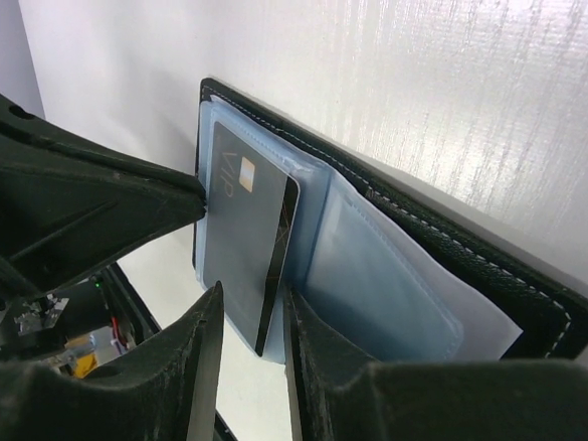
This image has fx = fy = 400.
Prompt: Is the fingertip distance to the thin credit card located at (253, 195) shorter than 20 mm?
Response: No

